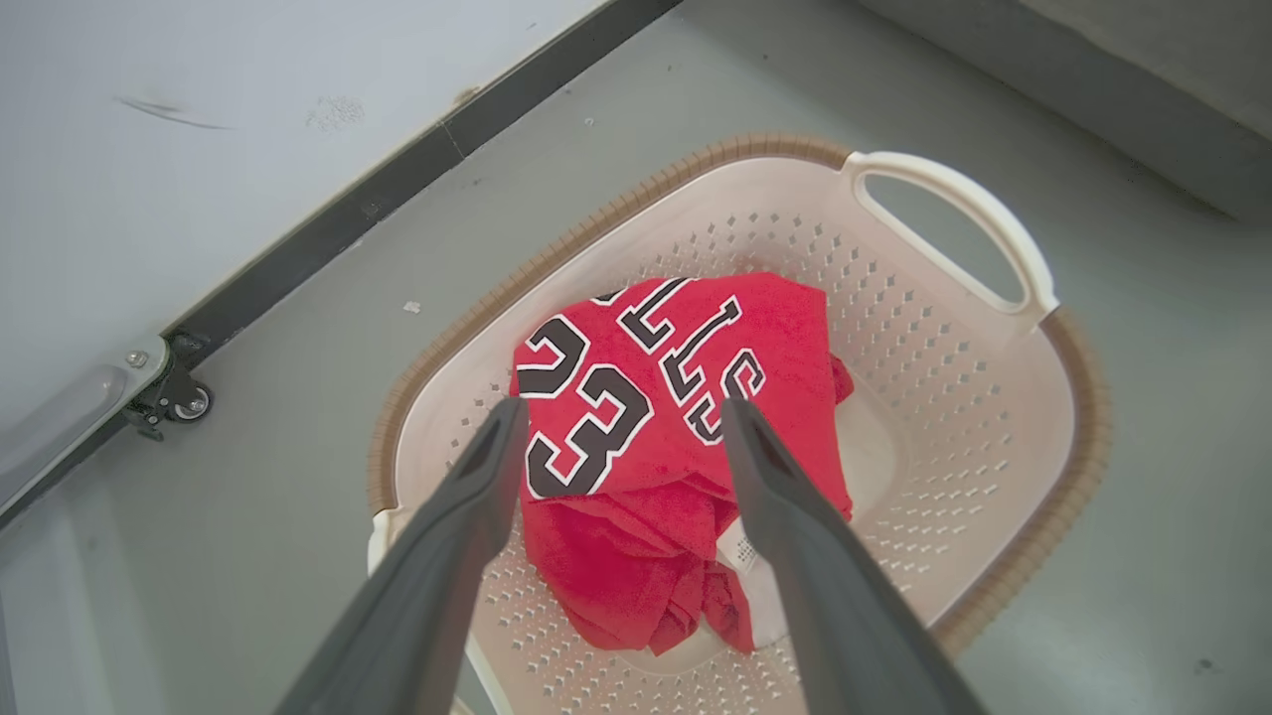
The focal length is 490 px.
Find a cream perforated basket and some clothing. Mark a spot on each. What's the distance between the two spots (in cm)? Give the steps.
Cream perforated basket: pixel (974, 415), depth ≈ 24.5 cm
Clothing: pixel (633, 363), depth ≈ 24.9 cm
Gap across the image ≈ 17.3 cm
Depth gap = 24.9 − 24.5 = 0.4 cm
Total distance = √(gap across the image² + depth gap²) = √(17.3² + 0.4²) = 17.3 cm
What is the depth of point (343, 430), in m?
0.415
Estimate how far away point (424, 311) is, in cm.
44.7
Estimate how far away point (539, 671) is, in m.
0.221
